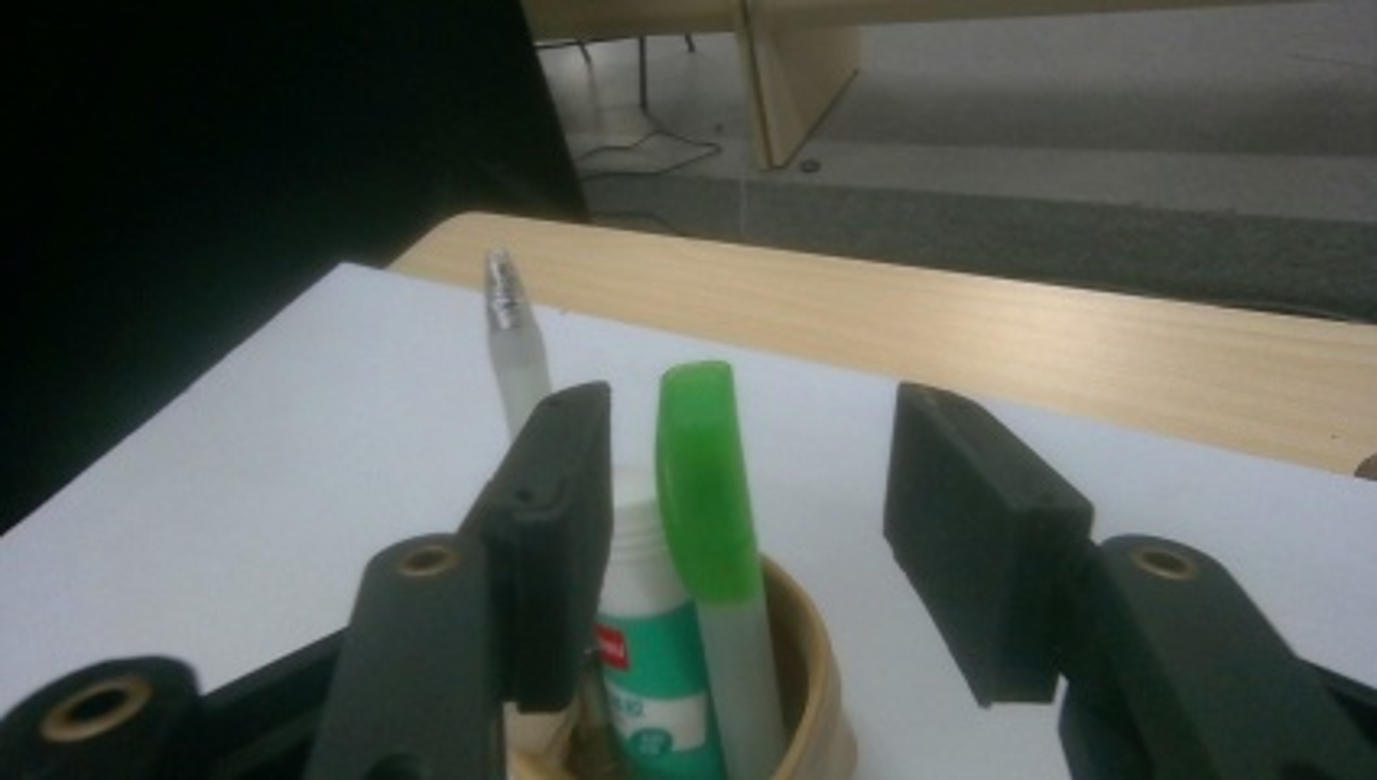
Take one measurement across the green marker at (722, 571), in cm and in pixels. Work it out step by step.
Actual size ≈ 1.5 cm
Edge pixels: (681, 578), (758, 566)
Size in the image = √((758 - 681)² + (578 - 566)²) = 78 px
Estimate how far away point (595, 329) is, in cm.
36.0
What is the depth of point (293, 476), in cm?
33.2
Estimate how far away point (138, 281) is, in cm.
91.3
